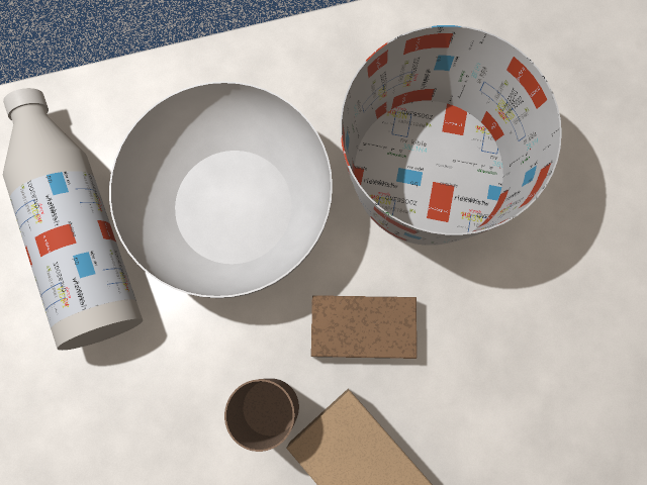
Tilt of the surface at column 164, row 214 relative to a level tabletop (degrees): 43
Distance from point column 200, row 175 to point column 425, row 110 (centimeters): 19.0
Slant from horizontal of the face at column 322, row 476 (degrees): 0
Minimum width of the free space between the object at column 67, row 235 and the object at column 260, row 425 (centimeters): 9.2
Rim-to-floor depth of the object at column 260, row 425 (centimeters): 7.5
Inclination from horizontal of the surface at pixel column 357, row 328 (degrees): 0
